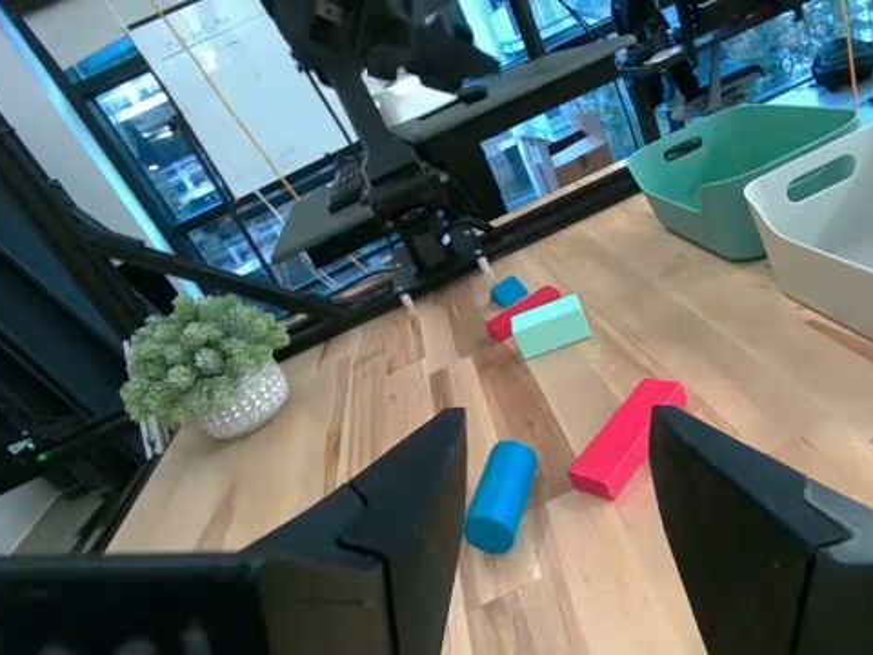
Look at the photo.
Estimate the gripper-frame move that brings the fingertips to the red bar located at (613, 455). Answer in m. You'd move 0.049 meters right, 0.133 meters down and 0.200 meters forward.
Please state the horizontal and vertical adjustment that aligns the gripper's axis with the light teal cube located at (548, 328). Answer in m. Move 0.021 meters right and 0.118 meters down.
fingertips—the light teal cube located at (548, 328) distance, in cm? It measures 39.2 centimeters.
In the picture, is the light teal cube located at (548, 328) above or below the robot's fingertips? In the picture, the light teal cube located at (548, 328) is above the robot's fingertips.
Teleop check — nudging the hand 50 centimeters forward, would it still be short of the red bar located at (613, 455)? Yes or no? No
